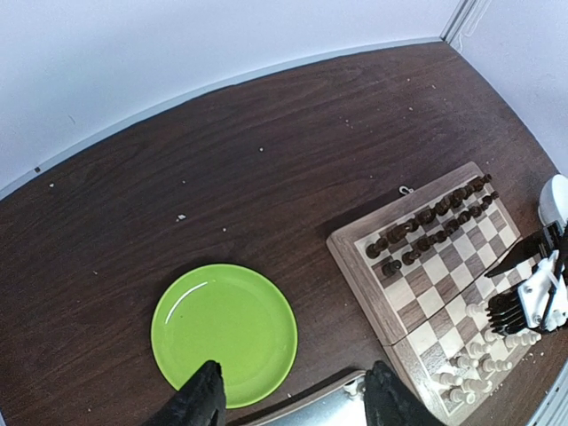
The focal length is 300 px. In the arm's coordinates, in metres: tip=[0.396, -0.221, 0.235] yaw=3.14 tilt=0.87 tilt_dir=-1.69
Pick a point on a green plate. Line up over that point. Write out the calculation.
Green plate: at (223, 333)
Spot straight below the gripper: (267, 359)
Offset right in the image ≈ -0.047 m
Offset up in the image ≈ 0.026 m
Image right, in the arm's axes = (cos(yaw), sin(yaw)) = (cos(3.14), sin(3.14)) = (-1.000, 0.002)
Image up, in the arm's axes = (-sin(yaw), cos(yaw)) = (-0.002, -1.000)
Move = offset right × image right + offset up × image up = -0.047 × (-1.000, 0.002) + 0.026 × (-0.002, -1.000) = (0.047, -0.026) m
Goal = tip + move = (0.396, -0.221) + (0.047, -0.026) = (0.443, -0.247) m
Distance to move = √(0.047² + (-0.026)²) = 0.054 m
Lined up to begin with (within 0.02 m)? 0.054 ≥ 0.02, so no
